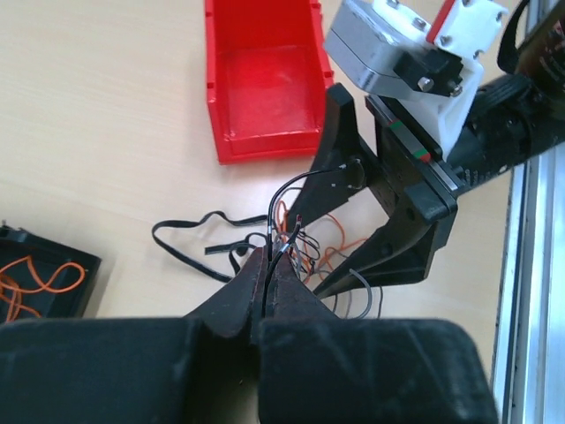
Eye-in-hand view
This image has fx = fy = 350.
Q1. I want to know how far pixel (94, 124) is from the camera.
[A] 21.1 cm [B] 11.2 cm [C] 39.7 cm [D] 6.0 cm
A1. C

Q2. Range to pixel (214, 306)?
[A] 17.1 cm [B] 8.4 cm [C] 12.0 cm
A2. B

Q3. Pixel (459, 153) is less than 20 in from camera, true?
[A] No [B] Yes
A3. B

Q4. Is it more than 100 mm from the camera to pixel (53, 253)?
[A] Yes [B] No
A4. A

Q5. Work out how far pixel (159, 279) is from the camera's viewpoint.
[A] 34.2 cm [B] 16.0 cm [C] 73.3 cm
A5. A

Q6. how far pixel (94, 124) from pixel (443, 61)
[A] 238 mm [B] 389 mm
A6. B

